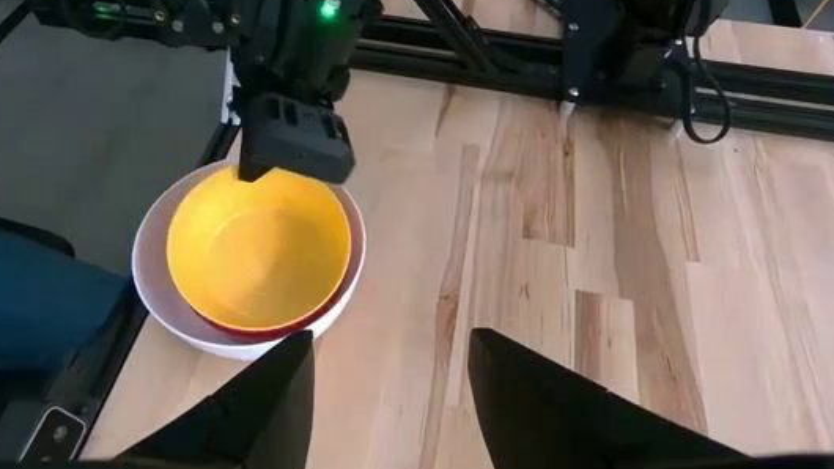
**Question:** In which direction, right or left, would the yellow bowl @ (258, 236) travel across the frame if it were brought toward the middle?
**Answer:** Right.

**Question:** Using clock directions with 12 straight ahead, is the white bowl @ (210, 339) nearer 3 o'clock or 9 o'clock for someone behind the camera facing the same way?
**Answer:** 9 o'clock.

